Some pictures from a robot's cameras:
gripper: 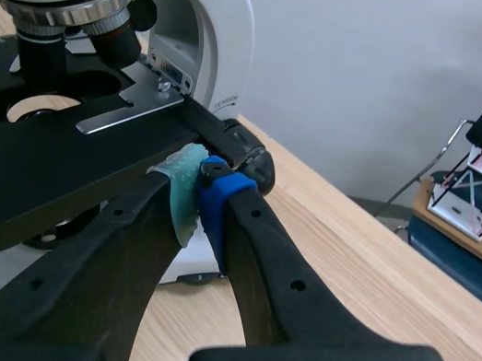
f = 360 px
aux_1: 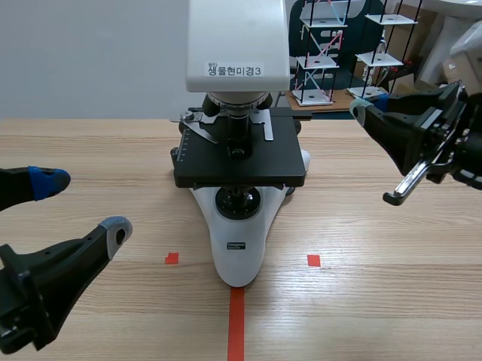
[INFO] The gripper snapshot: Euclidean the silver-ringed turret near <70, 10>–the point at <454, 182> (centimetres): 103.8
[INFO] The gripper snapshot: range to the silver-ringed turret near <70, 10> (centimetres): 14.2
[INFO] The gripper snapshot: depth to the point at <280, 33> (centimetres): 103.2
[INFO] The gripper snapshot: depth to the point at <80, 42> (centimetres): 23.2
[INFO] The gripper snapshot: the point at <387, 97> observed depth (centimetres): 119.0
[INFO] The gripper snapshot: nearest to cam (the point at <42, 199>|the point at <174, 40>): point at <42, 199>
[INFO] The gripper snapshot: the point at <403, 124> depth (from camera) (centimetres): 125.5
